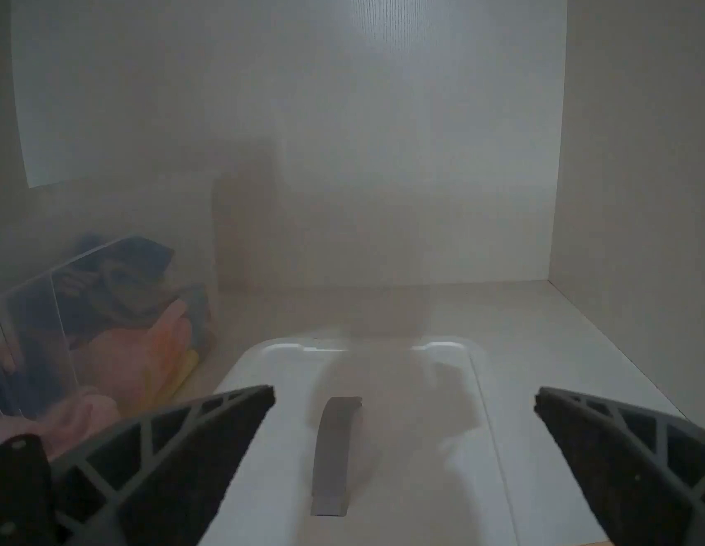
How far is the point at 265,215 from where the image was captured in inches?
27.83

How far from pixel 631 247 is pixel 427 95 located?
377mm

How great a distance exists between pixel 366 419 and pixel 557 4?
0.65 meters

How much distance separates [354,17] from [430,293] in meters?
0.45

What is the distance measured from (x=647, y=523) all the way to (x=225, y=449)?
0.280 feet

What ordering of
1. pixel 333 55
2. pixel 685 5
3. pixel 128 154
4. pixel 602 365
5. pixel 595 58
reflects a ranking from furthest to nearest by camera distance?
1. pixel 128 154
2. pixel 333 55
3. pixel 595 58
4. pixel 602 365
5. pixel 685 5

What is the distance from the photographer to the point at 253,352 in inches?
19.79

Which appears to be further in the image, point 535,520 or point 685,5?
point 685,5

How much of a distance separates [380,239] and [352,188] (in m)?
0.10

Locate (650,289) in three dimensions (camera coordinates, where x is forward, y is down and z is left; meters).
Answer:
(0.396, 0.018, -0.331)

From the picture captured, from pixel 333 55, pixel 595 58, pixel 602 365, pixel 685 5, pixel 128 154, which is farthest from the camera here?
pixel 128 154

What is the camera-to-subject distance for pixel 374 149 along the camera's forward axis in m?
0.65

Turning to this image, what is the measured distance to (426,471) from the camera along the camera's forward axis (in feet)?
1.00

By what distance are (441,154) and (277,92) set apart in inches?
10.95

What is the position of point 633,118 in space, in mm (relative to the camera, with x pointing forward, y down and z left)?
(407, -182, -321)

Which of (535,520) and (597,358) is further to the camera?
(597,358)

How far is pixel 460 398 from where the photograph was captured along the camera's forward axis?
387 mm

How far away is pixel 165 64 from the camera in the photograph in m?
0.63

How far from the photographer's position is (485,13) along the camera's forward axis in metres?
0.56

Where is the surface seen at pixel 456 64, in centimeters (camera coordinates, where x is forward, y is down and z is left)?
(59.3, -32.4, -15.5)

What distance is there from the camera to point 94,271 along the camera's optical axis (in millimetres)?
328

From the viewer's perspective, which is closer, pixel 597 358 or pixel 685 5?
pixel 685 5

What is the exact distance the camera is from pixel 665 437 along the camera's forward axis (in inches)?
2.53
